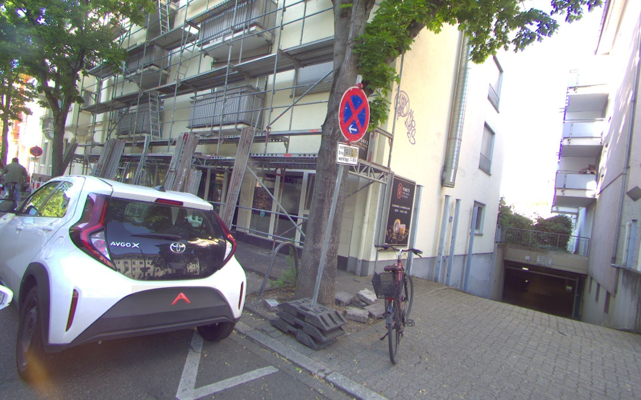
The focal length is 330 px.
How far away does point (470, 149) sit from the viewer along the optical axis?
12091mm

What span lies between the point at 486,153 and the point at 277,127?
9504mm

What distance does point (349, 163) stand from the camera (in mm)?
3797

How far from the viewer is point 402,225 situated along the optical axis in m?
7.81

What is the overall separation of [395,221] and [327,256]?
10.8 ft

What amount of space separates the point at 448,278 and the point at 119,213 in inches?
411

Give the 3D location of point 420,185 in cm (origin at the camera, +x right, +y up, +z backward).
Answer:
(271, 63, -905)

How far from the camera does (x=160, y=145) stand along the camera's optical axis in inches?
527

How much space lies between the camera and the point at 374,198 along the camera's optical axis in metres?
7.47

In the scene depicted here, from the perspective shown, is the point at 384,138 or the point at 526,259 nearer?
the point at 384,138

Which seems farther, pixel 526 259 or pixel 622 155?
pixel 526 259

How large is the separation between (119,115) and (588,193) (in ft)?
78.4

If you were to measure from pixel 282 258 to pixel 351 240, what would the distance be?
194 cm

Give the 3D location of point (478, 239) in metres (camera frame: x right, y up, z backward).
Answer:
(6.70, -1.25, -14.12)

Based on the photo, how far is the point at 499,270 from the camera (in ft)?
60.8

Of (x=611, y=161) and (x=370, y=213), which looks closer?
(x=370, y=213)

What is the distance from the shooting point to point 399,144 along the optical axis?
25.8 ft

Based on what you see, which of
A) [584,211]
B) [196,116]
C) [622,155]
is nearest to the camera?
[196,116]

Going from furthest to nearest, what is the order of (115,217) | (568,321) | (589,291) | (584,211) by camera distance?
(584,211)
(568,321)
(589,291)
(115,217)

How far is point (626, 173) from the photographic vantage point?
10.7m

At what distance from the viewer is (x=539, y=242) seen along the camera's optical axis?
79.1 feet

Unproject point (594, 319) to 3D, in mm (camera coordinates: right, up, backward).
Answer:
(11654, -4571, -14076)

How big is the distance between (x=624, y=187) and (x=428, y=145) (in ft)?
23.5
